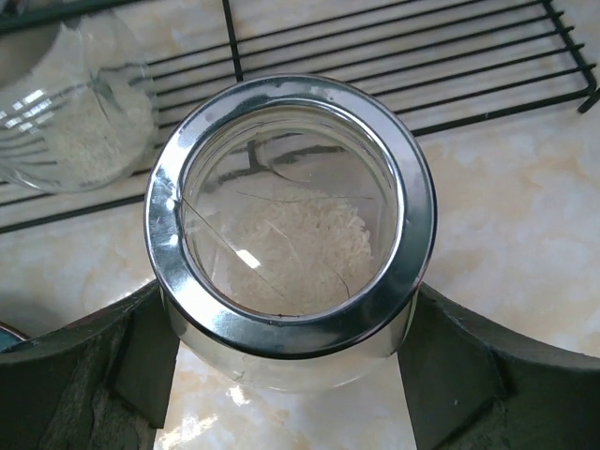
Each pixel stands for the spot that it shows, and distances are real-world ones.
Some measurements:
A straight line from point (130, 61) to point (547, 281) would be 10.5 in long.
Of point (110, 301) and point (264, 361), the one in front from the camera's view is point (264, 361).
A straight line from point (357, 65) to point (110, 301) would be 8.9 in long.
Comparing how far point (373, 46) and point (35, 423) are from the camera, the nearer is point (35, 423).
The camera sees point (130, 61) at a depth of 8.2 in.
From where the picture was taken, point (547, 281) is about 8.1 in away.
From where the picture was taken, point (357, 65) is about 10.0 in away.
